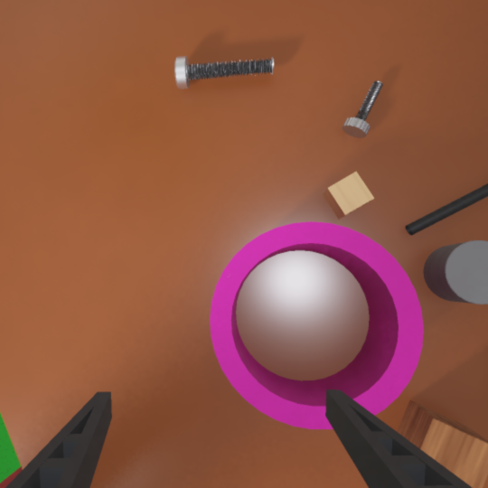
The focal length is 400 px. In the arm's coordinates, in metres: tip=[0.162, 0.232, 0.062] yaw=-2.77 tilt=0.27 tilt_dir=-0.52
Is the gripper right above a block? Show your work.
Block: at (449, 443)
Going straight down, the gripper lands at: (231, 362)
Gap right in the image ≈ 0.101 m
Gap up in the image ≈ -0.038 m
Image right, in the arm's axes = (cos(yaw), sin(yaw)) = (cos(-2.77), sin(-2.77)) = (-0.932, -0.363)
Image up, in the arm's axes = (-sin(yaw), cos(yaw)) = (0.363, -0.932)
Move = gap right × image right + gap up × image up = 0.101 × (-0.932, -0.363) + (-0.038) × (0.363, -0.932) = (-0.108, -0.001) m
Target = tip + move = (0.162, 0.232) + (-0.108, -0.001) = (0.054, 0.231) m
Length of the move = √((-0.108)² + (-0.001)²) = 0.108 m
Lined up (within 0.02 m)? 0.108 ≥ 0.02, so no
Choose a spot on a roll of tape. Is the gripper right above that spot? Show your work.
Roll of tape: at (380, 348)
Going straight down, the gripper lands at: (231, 362)
Gap right in the image ≈ 0.074 m
Gap up in the image ≈ 0.005 m
Image right, in the arm's axes = (cos(yaw), sin(yaw)) = (cos(-2.77), sin(-2.77)) = (-0.932, -0.363)
Image up, in the arm's axes = (-sin(yaw), cos(yaw)) = (0.363, -0.932)
Move = gap right × image right + gap up × image up = 0.074 × (-0.932, -0.363) + 0.005 × (0.363, -0.932) = (-0.067, -0.032) m
Target = tip + move = (0.162, 0.232) + (-0.067, -0.032) = (0.095, 0.200) m
Length of the move = √((-0.067)² + (-0.032)²) = 0.074 m
Lined up (within 0.02 m)? 0.074 ≥ 0.02, so no
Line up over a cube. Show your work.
Cube: at (347, 195)
Going straight down, the gripper lands at: (231, 362)
Gap right in the image ≈ 0.063 m
Gap up in the image ≈ 0.086 m
Image right, in the arm's axes = (cos(yaw), sin(yaw)) = (cos(-2.77), sin(-2.77)) = (-0.932, -0.363)
Image up, in the arm's axes = (-sin(yaw), cos(yaw)) = (0.363, -0.932)
Move = gap right × image right + gap up × image up = 0.063 × (-0.932, -0.363) + 0.086 × (0.363, -0.932) = (-0.027, -0.103) m
Target = tip + move = (0.162, 0.232) + (-0.027, -0.103) = (0.135, 0.129) m
Length of the move = √((-0.027)² + (-0.103)²) = 0.106 m
Lined up before moving (within 0.02 m)? 0.106 ≥ 0.02, so no
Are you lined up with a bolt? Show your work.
Bolt: at (359, 123)
Going straight down, the gripper lands at: (231, 362)
Gap right in the image ≈ 0.072 m
Gap up in the image ≈ 0.127 m
Image right, in the arm's axes = (cos(yaw), sin(yaw)) = (cos(-2.77), sin(-2.77)) = (-0.932, -0.363)
Image up, in the arm's axes = (-sin(yaw), cos(yaw)) = (0.363, -0.932)
Move = gap right × image right + gap up × image up = 0.072 × (-0.932, -0.363) + 0.127 × (0.363, -0.932) = (-0.021, -0.145) m
Target = tip + move = (0.162, 0.232) + (-0.021, -0.145) = (0.141, 0.087) m
Length of the move = √((-0.021)² + (-0.145)²) = 0.147 m
Lined up (within 0.02 m)? 0.147 ≥ 0.02, so no
